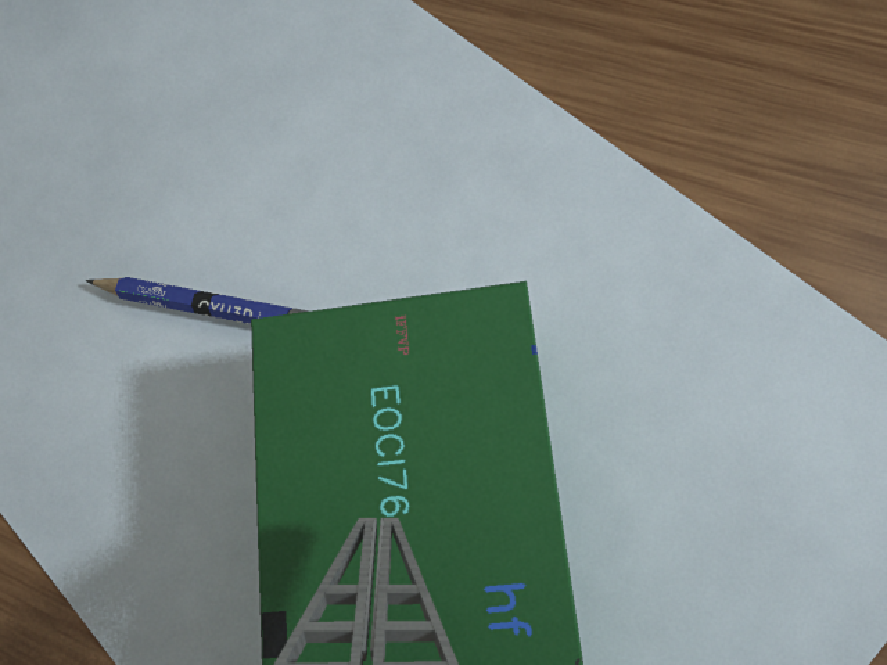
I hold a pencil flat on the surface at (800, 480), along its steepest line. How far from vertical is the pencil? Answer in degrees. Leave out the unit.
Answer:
90
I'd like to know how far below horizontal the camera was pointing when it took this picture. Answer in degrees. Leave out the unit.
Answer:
75
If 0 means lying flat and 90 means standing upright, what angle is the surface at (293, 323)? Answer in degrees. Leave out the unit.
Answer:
1
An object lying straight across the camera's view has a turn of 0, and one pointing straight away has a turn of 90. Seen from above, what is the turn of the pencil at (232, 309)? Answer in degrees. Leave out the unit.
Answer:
12
